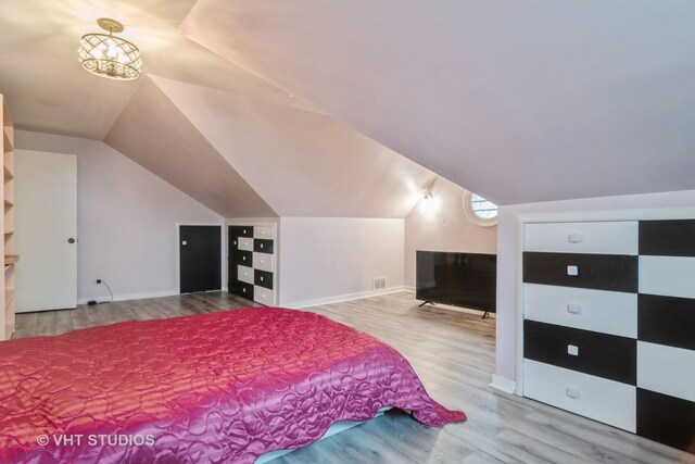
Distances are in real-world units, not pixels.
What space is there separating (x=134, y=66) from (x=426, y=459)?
310 cm

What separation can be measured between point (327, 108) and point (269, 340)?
59.9 inches

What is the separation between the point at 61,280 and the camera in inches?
197

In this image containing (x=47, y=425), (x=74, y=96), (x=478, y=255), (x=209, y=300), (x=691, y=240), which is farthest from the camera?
(x=209, y=300)

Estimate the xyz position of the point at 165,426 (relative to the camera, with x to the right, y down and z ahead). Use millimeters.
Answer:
(-700, 748, 1375)

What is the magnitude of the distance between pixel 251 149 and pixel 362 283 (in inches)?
119

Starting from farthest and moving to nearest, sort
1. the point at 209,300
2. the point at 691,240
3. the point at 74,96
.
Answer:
the point at 209,300 > the point at 74,96 > the point at 691,240

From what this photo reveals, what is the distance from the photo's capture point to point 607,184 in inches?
81.0

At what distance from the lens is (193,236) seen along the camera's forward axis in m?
6.46

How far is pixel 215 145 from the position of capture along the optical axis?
3.97 metres

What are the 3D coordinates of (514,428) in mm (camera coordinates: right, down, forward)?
(1000, 1179, 2145)

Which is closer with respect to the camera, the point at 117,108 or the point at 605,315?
the point at 605,315

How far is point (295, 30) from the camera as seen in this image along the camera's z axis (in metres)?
1.70

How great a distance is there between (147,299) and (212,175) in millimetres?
2584

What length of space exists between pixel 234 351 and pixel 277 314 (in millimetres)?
818

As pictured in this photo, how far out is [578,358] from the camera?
7.60ft

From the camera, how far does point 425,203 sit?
6.31 meters

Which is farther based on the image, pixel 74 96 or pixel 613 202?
pixel 74 96

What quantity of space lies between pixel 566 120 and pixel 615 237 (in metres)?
0.99

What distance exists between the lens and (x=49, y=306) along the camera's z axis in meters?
4.95

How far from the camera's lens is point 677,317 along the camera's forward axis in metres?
1.96

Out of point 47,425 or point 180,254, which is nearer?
point 47,425

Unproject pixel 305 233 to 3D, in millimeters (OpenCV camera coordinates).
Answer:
(-632, 16, 5402)
